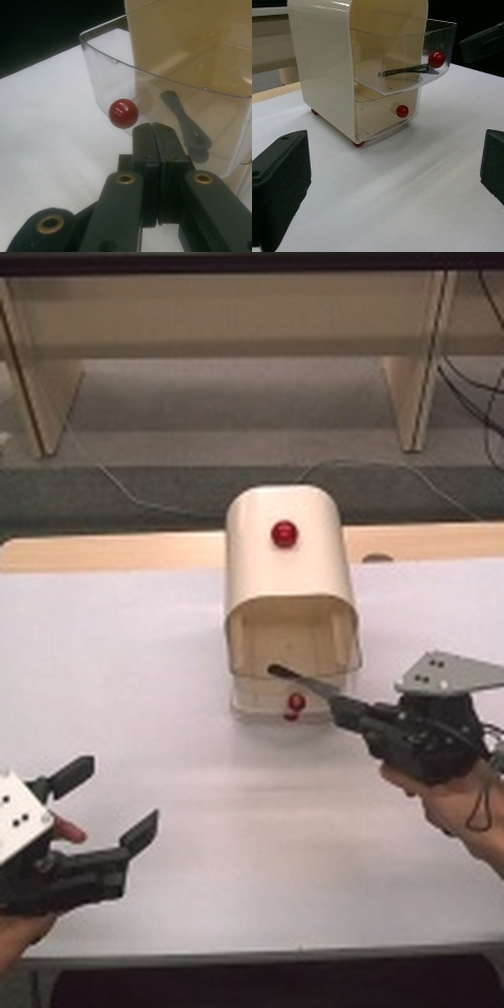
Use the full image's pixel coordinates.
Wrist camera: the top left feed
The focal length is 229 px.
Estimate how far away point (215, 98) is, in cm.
9.5
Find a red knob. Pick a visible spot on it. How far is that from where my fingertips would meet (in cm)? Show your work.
Where the fingertips would meet: pixel (148, 139), depth ≈ 11.2 cm
Red knob: pixel (124, 113), depth ≈ 12.5 cm
Forward = object depth - fingertip depth = 12.5 - 11.2 = 1.3 cm
Right of the fingertips ≈ -1.2 cm
Down from the fingertips ≈ -1.3 cm
Total distance = √(forward² + right² + down²) = √(1.3² + (-1.2)² + (-1.3)²) = 2.2 cm
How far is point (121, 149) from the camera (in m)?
0.293
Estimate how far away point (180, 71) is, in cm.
25.7
